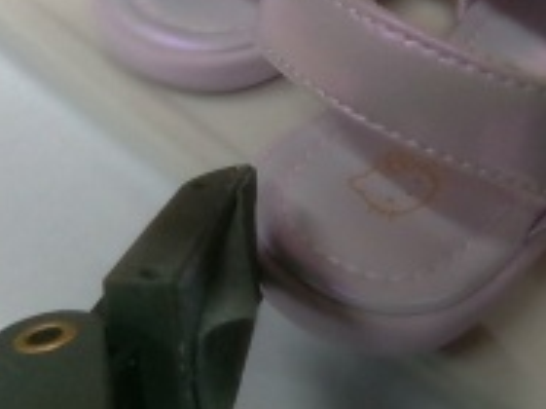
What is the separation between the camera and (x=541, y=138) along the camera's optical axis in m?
0.083

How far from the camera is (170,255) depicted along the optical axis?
0.074 metres

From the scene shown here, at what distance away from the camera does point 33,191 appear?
15.2 cm

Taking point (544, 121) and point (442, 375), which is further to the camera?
point (442, 375)

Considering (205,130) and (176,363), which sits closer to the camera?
(176,363)

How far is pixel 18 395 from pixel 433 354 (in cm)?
8.1

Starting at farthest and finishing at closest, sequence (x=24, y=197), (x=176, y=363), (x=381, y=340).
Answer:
(x=24, y=197) → (x=381, y=340) → (x=176, y=363)

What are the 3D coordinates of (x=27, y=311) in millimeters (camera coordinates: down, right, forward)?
(20, -47, 134)

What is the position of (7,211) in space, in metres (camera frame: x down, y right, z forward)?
(0.001, -0.056, 0.148)

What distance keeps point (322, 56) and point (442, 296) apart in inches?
1.96

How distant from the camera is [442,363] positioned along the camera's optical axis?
12.0 cm

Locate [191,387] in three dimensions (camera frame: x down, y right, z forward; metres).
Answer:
(0.020, -0.008, 0.073)

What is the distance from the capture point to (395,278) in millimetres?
114

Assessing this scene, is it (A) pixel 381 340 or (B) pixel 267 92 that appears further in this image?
(B) pixel 267 92

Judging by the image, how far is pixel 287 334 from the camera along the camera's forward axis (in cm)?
13.1

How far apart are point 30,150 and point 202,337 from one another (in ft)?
0.327

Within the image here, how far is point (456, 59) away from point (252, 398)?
0.247ft

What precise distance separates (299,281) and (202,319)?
0.97 inches

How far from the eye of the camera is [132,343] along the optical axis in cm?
7.1

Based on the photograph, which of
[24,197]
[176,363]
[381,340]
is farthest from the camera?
[24,197]

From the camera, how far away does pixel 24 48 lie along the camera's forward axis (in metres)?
0.172

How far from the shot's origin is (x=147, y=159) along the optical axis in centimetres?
15.6
